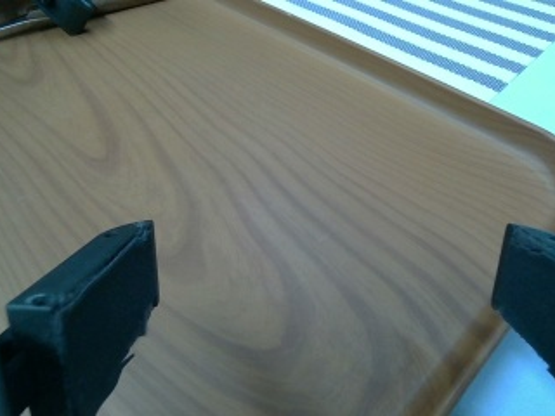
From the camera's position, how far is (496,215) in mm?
148

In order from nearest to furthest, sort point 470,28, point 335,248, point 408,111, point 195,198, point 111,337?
point 111,337, point 335,248, point 195,198, point 408,111, point 470,28

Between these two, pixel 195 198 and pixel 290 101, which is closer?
pixel 195 198

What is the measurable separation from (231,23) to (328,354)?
227 mm

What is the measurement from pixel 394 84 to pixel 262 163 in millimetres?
88

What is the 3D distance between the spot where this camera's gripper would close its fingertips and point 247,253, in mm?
43

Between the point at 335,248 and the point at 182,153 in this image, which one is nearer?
the point at 335,248

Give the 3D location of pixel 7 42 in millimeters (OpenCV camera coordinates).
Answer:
(-187, -115, 264)

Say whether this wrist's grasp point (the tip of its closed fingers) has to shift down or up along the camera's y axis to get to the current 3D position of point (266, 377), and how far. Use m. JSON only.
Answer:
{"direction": "down", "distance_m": 0.047}

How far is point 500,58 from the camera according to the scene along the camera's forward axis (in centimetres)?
22.1

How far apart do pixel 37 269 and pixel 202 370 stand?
0.265 feet

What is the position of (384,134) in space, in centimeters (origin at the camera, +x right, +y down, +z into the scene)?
(5.2, -3.6, 18.1)

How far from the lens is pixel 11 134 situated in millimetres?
203

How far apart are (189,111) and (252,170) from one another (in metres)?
0.06

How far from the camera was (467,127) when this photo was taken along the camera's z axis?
7.08 inches

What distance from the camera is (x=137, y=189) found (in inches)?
6.76

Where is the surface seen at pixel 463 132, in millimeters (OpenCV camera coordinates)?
(90, -36, 178)

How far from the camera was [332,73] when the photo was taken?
0.704 feet

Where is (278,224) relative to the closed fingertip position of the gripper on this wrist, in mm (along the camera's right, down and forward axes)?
(-11, 0, 42)

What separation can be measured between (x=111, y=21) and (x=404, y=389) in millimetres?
295

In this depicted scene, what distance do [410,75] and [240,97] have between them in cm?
9.2

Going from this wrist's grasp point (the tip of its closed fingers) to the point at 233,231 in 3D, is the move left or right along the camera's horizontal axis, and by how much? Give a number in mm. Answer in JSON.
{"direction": "left", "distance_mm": 30}

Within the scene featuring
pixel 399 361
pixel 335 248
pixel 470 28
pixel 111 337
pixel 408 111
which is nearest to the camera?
pixel 111 337

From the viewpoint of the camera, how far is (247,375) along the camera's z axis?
0.12 m

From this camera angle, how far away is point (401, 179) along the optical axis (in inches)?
6.45

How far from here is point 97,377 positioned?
0.211 feet

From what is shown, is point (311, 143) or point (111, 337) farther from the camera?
point (311, 143)
